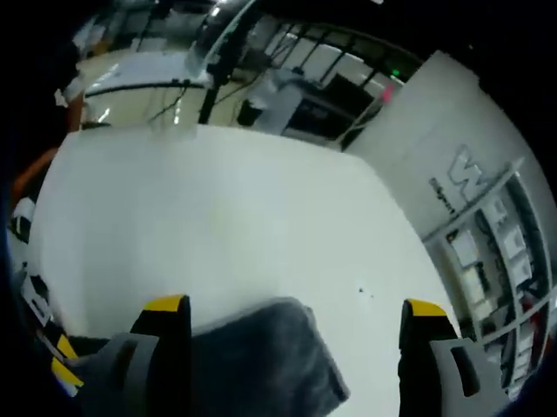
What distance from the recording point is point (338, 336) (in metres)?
0.241

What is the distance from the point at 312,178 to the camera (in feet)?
1.547

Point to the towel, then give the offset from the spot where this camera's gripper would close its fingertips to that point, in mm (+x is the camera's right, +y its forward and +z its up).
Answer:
(265, 351), offset (-37, 25, -85)

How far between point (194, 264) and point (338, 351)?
24.8 centimetres

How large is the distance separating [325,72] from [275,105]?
7.845 ft

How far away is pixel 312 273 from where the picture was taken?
29.4cm

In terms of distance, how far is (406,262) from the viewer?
0.499 m

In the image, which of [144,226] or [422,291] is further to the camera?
[422,291]

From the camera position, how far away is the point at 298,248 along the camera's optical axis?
311mm

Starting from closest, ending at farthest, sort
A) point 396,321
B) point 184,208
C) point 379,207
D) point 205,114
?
point 184,208, point 396,321, point 205,114, point 379,207

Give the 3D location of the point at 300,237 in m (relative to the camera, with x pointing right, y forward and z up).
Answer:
(0.019, 0.329, -0.037)

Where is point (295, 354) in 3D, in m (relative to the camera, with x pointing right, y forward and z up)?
(0.006, 0.162, -0.153)

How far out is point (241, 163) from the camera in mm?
364

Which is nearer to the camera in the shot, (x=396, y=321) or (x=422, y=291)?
(x=396, y=321)

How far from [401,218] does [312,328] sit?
694 millimetres

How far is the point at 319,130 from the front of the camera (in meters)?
2.133

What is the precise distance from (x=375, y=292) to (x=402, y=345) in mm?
316

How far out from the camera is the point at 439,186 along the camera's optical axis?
68.64 inches
